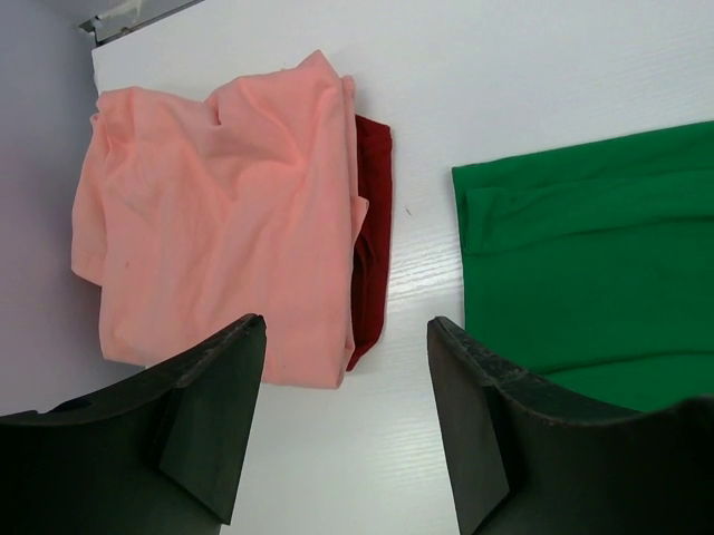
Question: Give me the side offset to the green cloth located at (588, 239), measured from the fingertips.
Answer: 172 mm right

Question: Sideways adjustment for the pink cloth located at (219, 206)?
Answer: 108 mm left

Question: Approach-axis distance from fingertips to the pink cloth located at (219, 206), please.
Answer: roughly 183 mm

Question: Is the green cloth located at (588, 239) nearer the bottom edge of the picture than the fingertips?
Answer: no

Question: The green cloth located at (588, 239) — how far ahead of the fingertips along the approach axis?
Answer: roughly 136 mm

